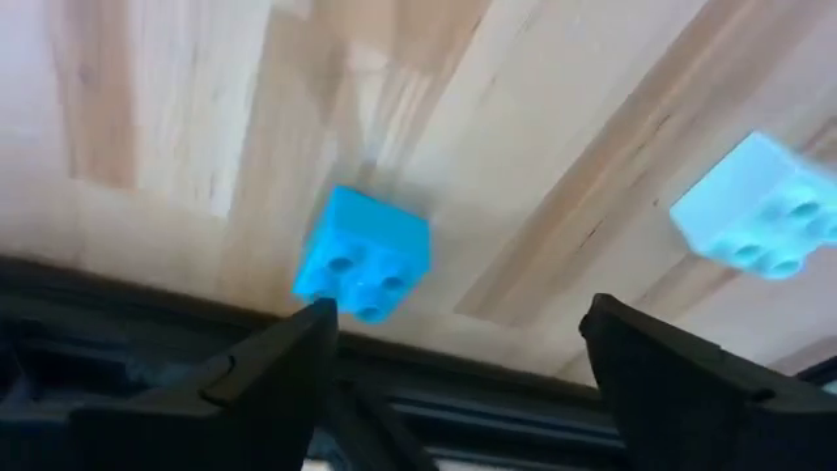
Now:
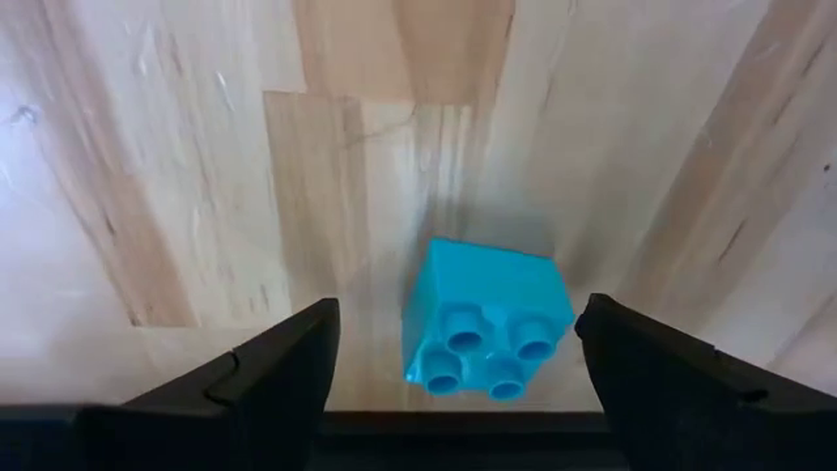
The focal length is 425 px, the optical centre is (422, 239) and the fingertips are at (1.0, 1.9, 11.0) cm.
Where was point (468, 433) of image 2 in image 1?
[348, 350]
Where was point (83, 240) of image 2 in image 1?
[51, 80]
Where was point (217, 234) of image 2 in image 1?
[187, 114]
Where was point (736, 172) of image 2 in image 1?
[597, 192]
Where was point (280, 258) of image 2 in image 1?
[237, 153]
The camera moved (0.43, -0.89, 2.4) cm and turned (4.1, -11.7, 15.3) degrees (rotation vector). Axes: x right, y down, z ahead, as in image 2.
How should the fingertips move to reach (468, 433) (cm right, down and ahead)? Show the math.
In image 1: (348, 350)
Lens distortion: small
Without the rotation = (348, 350) rotated by (-4.1, 11.7, -15.3) degrees = (470, 386)
Disparity in y = 386 − 433 = -47 px
Pixels from centre = 386 − 239 = 147 px
Depth = (focal length × move down − pixels from centre × move ahead) / disparity = (425 × (-0.89) − 147 × 2.4) / (-47) = (-378.25 − 352.8) / (-47) = -731.05 / (-47) = 15.6 cm
Right of the camera = (x − centre x) × depth / focal length = (468 − 422) × 15.6 / 425 = 1.7 cm
Down from the camera = (y − centre y) × depth / focal length = (433 − 239) × 15.6 / 425 = 7.1 cm
Offset = (right, down, depth) − fingertips = (1.7, 7.1, 15.6) − (1.0, 1.9, 11.0) = (0.7, 5.2, 4.6) cm
If I closed now, would that point be between the fingertips? no
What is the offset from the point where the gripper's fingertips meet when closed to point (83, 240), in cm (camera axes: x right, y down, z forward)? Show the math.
In image 1: (51, 80)
Lens distortion: small
Without the rotation = (51, 80) rotated by (-4.1, 11.7, -15.3) degrees = (166, 209)
Disparity in x = 166 − 83 = 83 px
Pixels from centre = 166 − 422 = -256 px
Depth = (focal length × move right − pixels from centre × move ahead) / disparity = (425 × 0.43 − (-256) × 2.4) / 83 = (182.75 − (-614.4)) / 83 = 797.15 / 83 = 9.6 cm
Right of the camera = (x − centre x) × depth / focal length = (83 − 422) × 9.6 / 425 = -7.7 cm
Down from the camera = (y − centre y) × depth / focal length = (240 − 239) × 9.6 / 425 = 0.0 cm
Offset = (right, down, depth) − fingertips = (-7.7, 0.0, 9.6) − (1.0, 1.9, 11.0) = (-8.7, -1.9, -1.4) cm
If I closed now, would that point be between the fingertips? no
